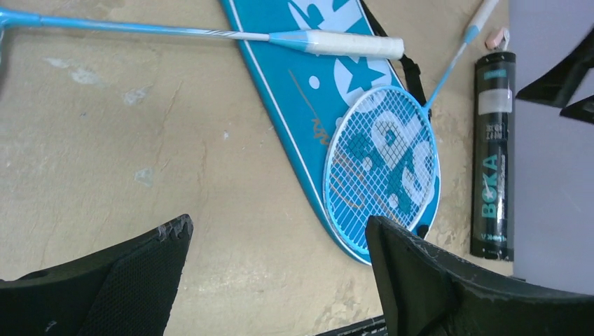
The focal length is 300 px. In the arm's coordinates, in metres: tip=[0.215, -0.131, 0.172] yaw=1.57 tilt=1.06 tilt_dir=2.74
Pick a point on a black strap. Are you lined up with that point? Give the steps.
Black strap: pixel (411, 68)
Going straight down, the gripper lands at: (192, 211)
Gap right in the image: about 0.318 m
Gap up in the image: about 0.216 m
Image right, in the arm's axes = (cos(yaw), sin(yaw)) = (cos(1.57), sin(1.57)) = (0.001, 1.000)
Image up, in the arm's axes = (-sin(yaw), cos(yaw)) = (-1.000, 0.001)
Move = gap right * image right + gap up * image up = 0.318 * (0.001, 1.000) + 0.216 * (-1.000, 0.001) = (-0.216, 0.318) m
Target = tip + move = (0.215, -0.131) + (-0.216, 0.318) = (-0.001, 0.187) m
Distance to move = sqrt((-0.216)^2 + 0.318^2) = 0.384 m
Lined up (within 0.02 m)? 0.384 >= 0.02, so no
